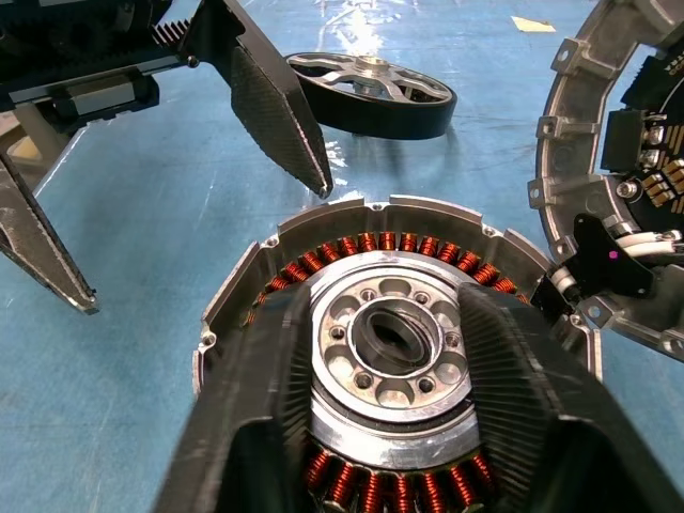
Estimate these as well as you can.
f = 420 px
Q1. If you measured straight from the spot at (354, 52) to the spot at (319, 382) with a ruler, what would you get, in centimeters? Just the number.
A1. 25

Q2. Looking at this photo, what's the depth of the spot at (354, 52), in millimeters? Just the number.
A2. 283

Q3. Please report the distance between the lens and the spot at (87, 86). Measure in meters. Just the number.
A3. 0.12

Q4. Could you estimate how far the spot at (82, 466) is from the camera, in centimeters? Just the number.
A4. 12

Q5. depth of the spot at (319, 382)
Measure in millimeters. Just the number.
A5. 92

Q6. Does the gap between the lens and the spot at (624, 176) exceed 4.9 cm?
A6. yes

